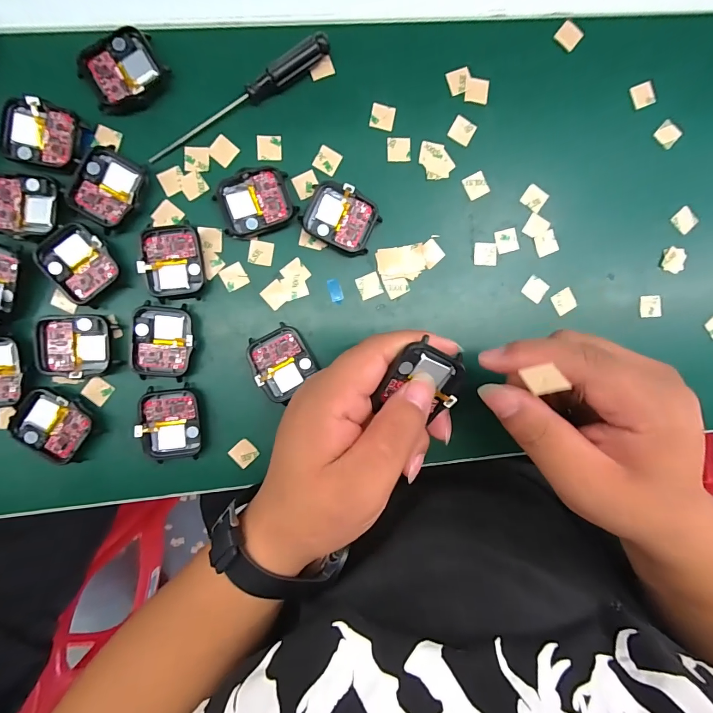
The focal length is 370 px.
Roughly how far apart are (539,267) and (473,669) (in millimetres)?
237

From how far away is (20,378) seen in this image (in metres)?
0.226

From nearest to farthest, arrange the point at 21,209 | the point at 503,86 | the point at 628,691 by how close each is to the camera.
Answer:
1. the point at 628,691
2. the point at 21,209
3. the point at 503,86

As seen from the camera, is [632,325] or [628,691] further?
[632,325]

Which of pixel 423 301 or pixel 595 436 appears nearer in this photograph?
pixel 595 436

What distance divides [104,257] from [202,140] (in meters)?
0.097

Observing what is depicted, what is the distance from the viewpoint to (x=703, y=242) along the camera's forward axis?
26.4cm

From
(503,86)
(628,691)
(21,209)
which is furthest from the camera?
(503,86)

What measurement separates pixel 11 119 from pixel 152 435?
20.7 cm

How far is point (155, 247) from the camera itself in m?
0.230

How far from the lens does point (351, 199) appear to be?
0.780 ft

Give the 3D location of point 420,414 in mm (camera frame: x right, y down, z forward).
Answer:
(31, 28, 179)

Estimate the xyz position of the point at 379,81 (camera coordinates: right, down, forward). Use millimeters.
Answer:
(15, -183, 245)

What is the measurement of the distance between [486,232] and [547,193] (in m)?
0.051

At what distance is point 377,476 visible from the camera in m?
0.165

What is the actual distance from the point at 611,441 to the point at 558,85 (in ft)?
0.801

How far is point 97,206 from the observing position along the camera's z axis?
22.6 centimetres

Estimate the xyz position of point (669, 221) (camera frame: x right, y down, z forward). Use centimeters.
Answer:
(22.5, -9.7, 26.4)

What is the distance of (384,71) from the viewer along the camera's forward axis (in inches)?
9.67

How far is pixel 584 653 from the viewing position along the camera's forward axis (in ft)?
0.602

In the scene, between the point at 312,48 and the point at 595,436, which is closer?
the point at 595,436

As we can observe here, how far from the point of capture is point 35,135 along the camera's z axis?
0.223 meters

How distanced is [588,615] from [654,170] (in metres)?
0.294
